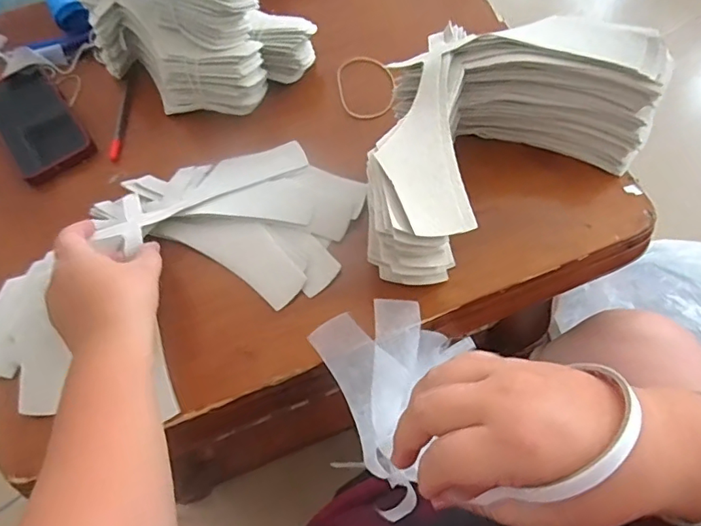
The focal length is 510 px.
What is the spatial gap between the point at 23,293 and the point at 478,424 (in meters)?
0.429

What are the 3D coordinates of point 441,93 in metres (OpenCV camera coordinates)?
(0.076, -0.141, 0.427)

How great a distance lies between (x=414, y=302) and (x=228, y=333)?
0.166 meters

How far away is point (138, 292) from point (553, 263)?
35.9 centimetres

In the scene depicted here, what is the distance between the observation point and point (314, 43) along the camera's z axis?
23.97 inches

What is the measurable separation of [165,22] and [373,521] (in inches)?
19.24

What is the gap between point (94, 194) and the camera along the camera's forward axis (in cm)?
54.1

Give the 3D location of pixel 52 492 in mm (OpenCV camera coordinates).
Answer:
(-169, 131, 291)

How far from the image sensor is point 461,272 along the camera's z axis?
46.6 cm

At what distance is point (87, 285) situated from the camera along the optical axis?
0.375 meters

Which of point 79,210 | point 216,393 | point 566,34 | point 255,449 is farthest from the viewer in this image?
point 255,449

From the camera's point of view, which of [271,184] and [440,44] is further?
[271,184]

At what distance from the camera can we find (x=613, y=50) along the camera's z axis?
44.8cm

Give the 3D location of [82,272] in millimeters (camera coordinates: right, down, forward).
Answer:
(-199, 7, 381)

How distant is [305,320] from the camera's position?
0.453 m

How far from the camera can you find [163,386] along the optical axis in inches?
16.72

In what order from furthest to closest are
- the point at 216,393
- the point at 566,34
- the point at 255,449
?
the point at 255,449 → the point at 566,34 → the point at 216,393

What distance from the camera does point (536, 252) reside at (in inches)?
18.93

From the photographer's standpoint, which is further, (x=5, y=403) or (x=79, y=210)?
(x=79, y=210)

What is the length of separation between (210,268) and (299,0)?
0.380m

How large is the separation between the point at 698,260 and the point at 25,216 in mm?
847

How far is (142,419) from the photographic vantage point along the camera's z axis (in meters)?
0.344

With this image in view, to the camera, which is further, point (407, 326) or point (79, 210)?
point (79, 210)
